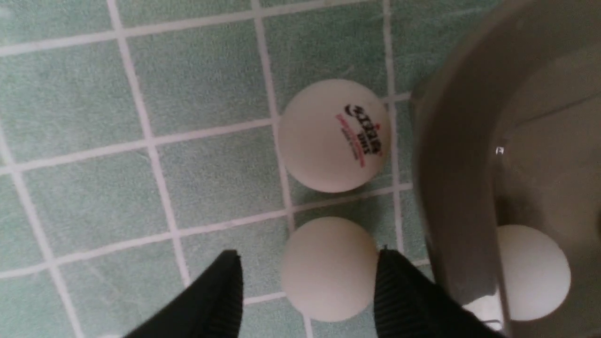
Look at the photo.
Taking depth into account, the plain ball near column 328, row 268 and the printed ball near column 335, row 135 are 0.05m apart.
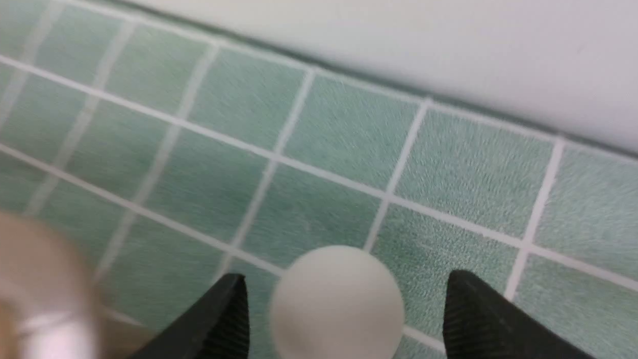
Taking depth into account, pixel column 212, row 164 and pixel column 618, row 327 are 0.16m apart.
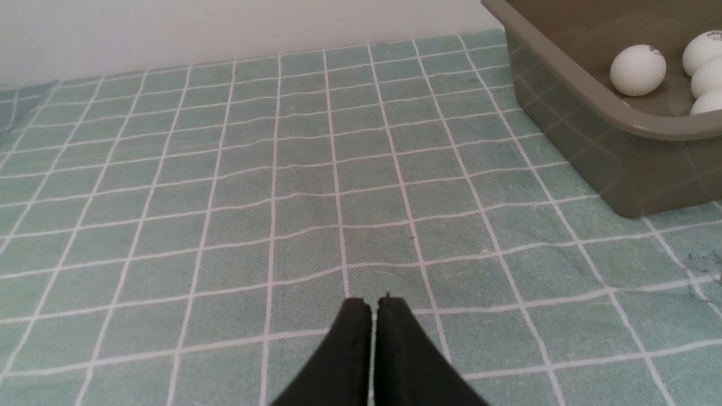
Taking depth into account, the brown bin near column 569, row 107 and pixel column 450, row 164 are 0.09m apart.
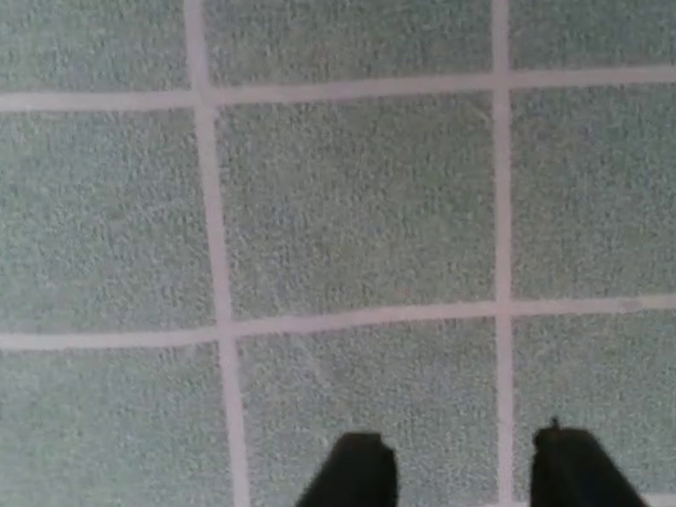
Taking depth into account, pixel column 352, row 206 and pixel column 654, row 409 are 0.07m apart.
